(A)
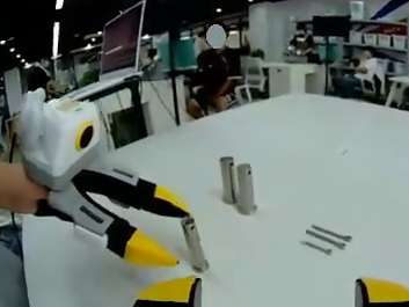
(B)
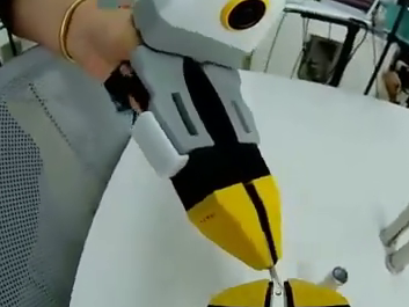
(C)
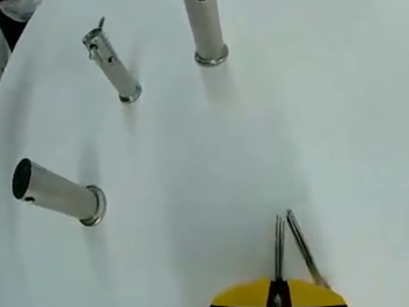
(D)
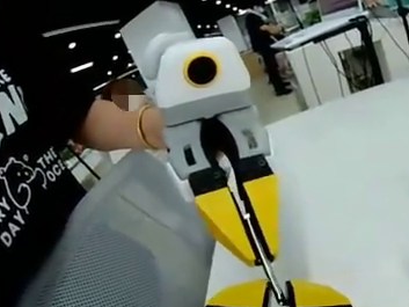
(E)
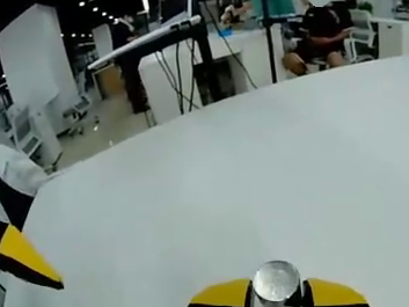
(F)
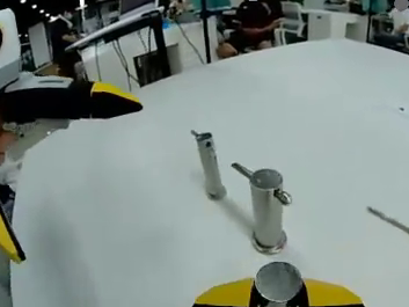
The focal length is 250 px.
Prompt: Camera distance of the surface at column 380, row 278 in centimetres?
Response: 12.1

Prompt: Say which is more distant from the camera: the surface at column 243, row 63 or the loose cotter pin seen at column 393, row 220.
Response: surface at column 243, row 63

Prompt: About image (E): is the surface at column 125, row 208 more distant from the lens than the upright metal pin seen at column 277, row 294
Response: yes

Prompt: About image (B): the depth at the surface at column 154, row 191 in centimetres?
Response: 26.2

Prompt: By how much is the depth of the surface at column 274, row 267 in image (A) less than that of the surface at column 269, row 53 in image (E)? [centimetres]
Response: 141.1

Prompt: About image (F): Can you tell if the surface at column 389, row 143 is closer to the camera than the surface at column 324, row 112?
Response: yes

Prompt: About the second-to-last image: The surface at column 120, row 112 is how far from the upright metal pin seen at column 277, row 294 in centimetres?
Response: 409.7

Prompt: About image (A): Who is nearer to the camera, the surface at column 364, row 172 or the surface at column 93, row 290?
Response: surface at column 93, row 290

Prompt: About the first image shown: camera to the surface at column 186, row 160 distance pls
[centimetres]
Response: 50.4

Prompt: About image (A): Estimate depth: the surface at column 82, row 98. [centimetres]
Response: 61.6

